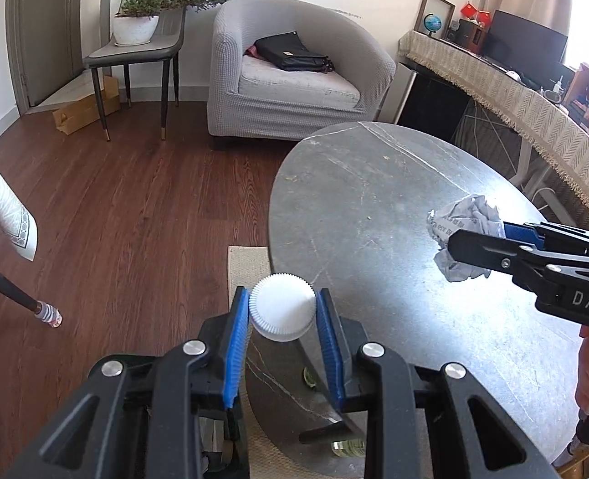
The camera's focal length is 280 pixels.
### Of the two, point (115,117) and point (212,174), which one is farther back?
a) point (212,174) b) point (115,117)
b) point (115,117)

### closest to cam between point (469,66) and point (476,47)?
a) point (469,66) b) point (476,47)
a) point (469,66)

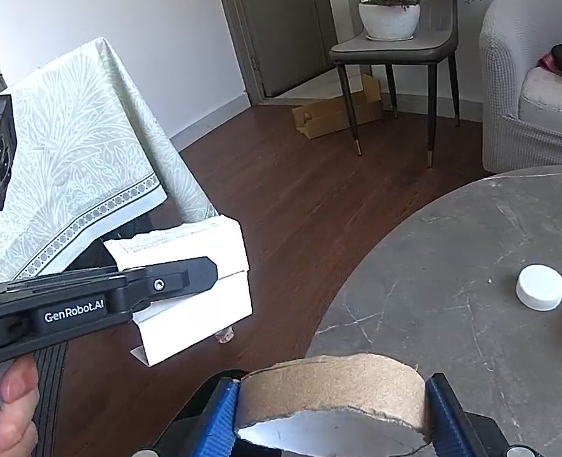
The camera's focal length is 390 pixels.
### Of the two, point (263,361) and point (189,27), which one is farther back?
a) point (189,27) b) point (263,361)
a) point (189,27)

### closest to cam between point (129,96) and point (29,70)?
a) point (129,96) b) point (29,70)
a) point (129,96)

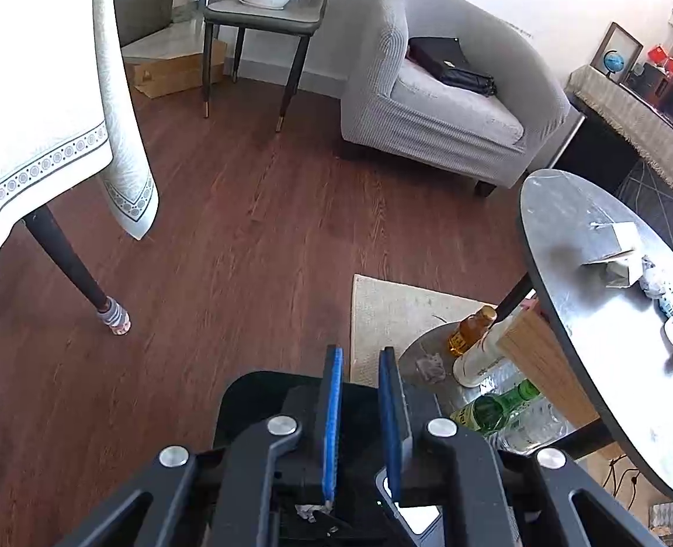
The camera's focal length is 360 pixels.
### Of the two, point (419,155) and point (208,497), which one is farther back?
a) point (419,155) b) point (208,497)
a) point (419,155)

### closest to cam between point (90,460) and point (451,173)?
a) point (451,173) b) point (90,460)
b) point (90,460)

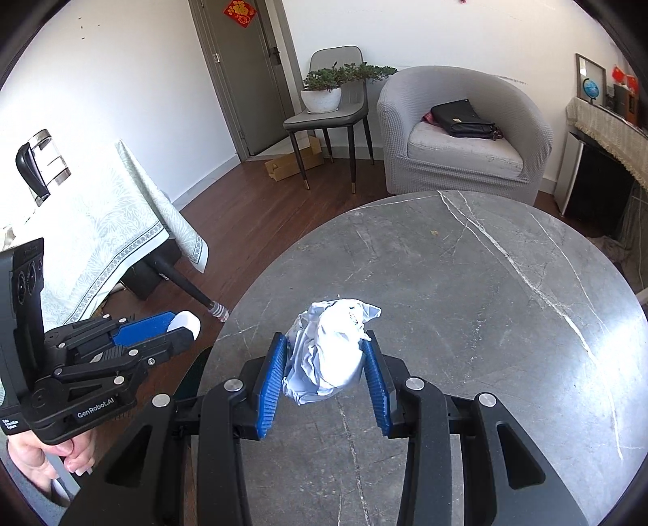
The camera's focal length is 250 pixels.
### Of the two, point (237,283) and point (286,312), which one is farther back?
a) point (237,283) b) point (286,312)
a) point (237,283)

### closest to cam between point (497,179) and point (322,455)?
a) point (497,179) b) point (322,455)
b) point (322,455)

